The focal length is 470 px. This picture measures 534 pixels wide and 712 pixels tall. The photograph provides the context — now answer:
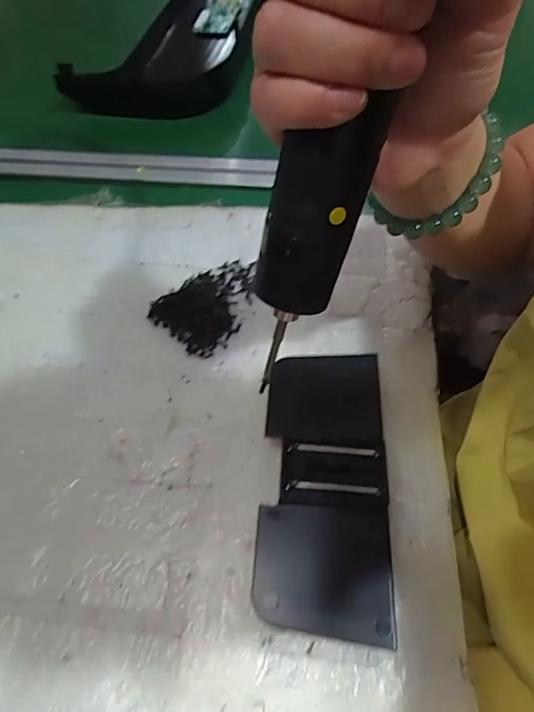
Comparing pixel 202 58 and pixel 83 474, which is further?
pixel 202 58

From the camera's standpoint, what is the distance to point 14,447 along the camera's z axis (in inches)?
12.05

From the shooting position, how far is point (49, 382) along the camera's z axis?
0.336 m

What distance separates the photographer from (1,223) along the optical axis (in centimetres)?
41.5

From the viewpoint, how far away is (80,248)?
400 mm

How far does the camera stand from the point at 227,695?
0.233 m

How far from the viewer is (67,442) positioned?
30.9 cm

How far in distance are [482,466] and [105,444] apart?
0.809ft

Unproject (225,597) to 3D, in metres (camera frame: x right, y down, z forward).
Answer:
(-0.023, 0.132, 0.257)

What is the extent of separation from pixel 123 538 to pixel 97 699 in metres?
0.076

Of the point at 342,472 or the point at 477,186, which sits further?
the point at 342,472

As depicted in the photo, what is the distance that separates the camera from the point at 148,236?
15.98 inches

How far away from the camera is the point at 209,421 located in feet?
1.031

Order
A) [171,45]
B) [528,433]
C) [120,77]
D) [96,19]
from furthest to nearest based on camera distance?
[96,19] → [171,45] → [120,77] → [528,433]

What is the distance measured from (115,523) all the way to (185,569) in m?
0.050

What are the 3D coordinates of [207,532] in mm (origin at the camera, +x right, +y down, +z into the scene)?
(-35, 104, 276)

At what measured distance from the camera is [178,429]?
1.022 ft

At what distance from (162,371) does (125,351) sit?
3.5 cm

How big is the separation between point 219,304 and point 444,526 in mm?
217

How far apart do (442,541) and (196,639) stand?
14.6 cm

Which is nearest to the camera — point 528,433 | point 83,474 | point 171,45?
point 528,433

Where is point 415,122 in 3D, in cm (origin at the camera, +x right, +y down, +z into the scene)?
(5.3, -8.4, 16.8)

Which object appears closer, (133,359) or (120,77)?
(133,359)
